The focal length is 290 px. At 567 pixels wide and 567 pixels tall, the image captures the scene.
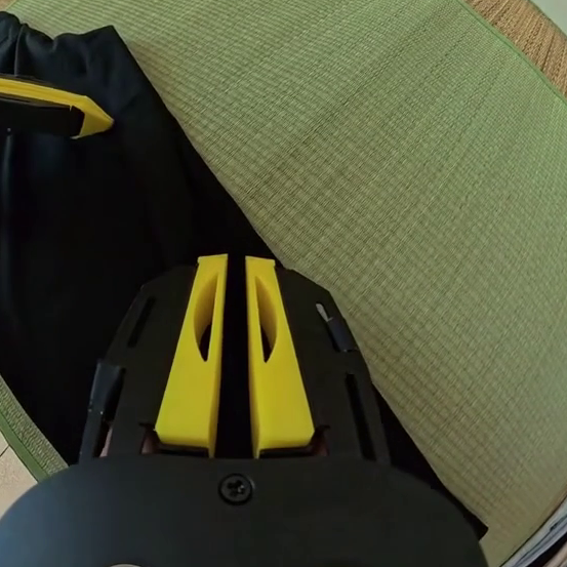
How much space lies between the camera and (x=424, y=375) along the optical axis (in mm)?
210

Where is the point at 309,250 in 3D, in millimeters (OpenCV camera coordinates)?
(19, -24, 212)

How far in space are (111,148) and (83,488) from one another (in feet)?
0.803

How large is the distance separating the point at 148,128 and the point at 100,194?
0.223 ft

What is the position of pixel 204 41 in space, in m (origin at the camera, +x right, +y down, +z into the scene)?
(-0.072, -0.250, 0.225)

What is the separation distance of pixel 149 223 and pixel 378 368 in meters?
0.202

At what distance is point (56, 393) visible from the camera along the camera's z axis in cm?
17.4

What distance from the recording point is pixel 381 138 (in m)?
0.224

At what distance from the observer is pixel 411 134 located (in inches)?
8.90

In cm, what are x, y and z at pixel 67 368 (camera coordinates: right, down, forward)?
(-16.6, 7.0, 17.8)

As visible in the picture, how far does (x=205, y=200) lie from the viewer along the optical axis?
0.660ft

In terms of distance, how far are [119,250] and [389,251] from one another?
0.205 m

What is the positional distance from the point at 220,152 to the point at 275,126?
0.167 ft

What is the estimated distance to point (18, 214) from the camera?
0.606 feet

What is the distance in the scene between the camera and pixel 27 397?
17.1cm

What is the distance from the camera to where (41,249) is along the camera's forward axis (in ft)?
0.608

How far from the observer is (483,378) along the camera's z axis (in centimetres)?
21.3

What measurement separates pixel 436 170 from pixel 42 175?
1.165 ft
